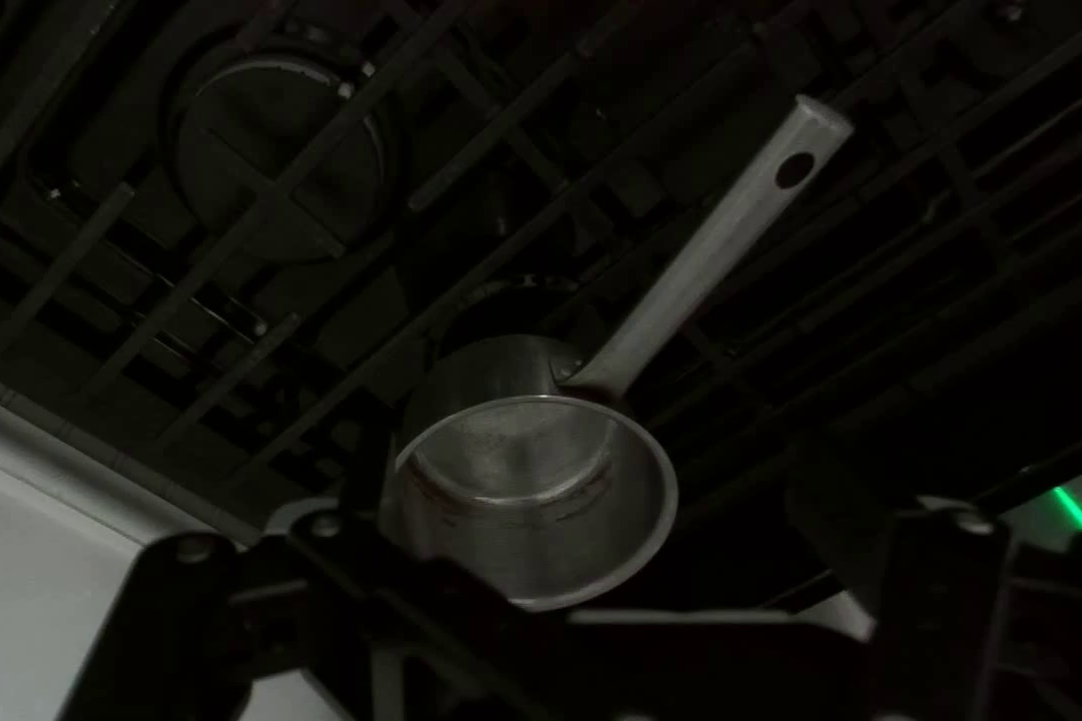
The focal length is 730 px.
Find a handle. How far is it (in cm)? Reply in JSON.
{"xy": [815, 131], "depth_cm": 23.9}
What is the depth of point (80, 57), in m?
0.340
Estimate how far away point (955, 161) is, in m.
0.360
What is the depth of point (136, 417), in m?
0.444
